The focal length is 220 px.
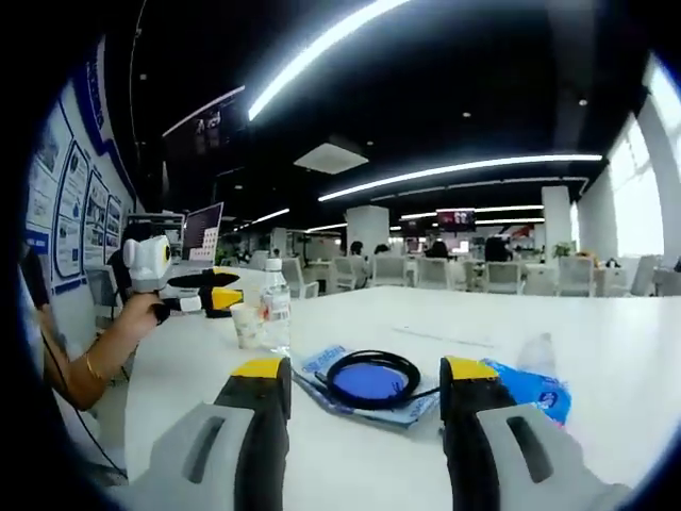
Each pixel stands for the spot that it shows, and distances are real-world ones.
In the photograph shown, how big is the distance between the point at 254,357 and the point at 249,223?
219.08 inches

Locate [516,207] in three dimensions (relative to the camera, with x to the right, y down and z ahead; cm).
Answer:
(349.4, -116.3, 406.8)

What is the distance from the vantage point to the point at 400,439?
0.591 feet

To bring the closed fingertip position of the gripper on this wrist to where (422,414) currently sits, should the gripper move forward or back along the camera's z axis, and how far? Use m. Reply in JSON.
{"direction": "forward", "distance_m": 0.091}

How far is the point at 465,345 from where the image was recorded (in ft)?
1.376

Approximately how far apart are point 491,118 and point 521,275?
2.194 metres

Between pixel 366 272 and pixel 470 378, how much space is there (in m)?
3.375

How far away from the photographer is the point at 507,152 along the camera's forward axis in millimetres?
3064

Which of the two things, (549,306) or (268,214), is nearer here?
(549,306)

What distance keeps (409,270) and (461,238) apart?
3.561 ft

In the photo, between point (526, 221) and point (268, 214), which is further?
point (268, 214)

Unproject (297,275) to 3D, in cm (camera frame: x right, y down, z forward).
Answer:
(-69.1, 17.7, 243.2)

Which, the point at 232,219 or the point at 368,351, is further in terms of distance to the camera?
the point at 232,219

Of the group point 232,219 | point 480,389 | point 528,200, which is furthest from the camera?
point 232,219

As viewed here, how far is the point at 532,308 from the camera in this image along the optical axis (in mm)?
632

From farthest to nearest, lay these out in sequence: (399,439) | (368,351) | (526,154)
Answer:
(526,154)
(368,351)
(399,439)

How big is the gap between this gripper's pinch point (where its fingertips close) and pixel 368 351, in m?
0.245

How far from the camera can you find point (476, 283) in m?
2.584

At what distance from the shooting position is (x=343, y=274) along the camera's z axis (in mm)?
3742

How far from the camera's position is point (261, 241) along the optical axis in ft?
17.047

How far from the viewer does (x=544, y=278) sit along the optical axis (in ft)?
6.607

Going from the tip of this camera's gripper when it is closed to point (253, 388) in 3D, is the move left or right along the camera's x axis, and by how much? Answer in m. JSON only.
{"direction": "left", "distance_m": 0.056}

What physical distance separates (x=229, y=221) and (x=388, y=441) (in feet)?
19.859

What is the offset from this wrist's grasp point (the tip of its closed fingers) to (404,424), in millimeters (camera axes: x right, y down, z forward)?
(38, 126, 68)

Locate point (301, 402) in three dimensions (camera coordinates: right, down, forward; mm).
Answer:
(-76, 189, 246)

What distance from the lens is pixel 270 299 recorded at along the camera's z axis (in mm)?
392

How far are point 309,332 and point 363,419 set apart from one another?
1.108 feet
